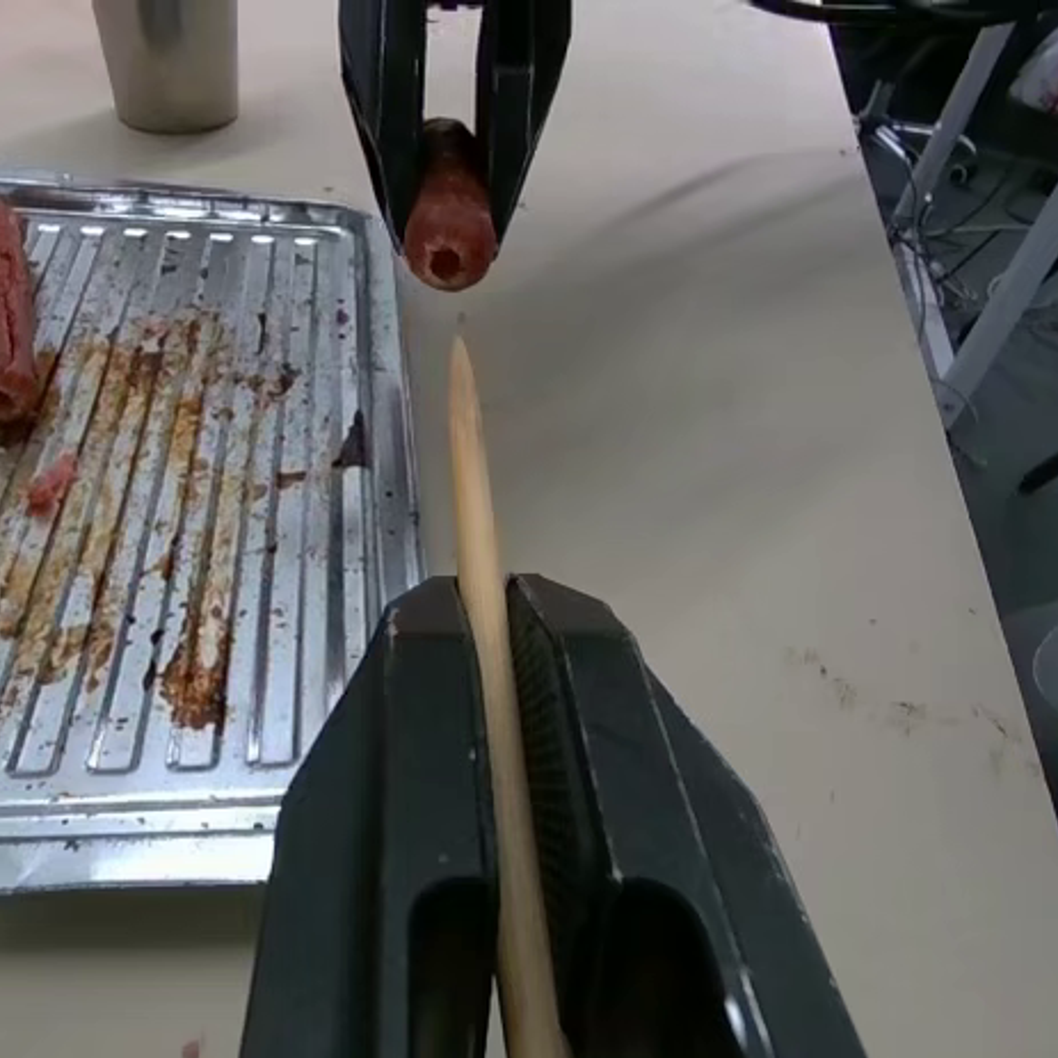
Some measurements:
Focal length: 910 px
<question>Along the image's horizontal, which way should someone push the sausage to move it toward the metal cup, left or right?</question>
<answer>left</answer>
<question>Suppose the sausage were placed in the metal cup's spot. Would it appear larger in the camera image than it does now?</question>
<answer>no</answer>
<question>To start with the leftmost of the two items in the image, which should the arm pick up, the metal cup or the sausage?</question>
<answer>the metal cup</answer>
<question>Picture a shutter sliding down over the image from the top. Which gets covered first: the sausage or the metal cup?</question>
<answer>the metal cup</answer>
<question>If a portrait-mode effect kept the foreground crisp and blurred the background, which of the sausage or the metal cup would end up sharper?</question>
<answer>the sausage</answer>
